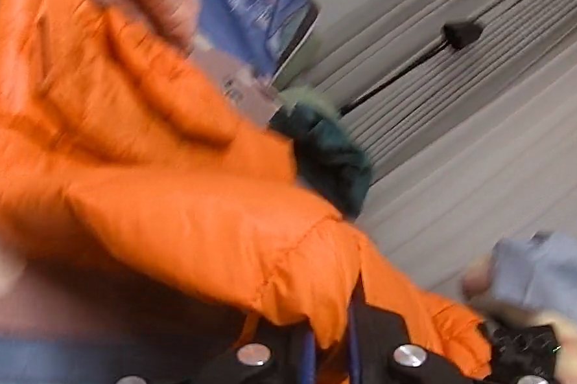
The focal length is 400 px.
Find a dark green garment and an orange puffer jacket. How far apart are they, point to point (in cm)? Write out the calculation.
Dark green garment: at (332, 163), depth ≈ 80.6 cm
Orange puffer jacket: at (109, 154), depth ≈ 27.0 cm
Gap across the image ≈ 17.8 cm
Depth gap = 80.6 - 27.0 = 53.6 cm
Total distance = √(gap across the image² + depth gap²) = √(17.8² + 53.6²) = 56.5 cm
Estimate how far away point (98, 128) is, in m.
0.257
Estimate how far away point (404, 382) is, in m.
0.073
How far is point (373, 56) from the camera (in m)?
1.897
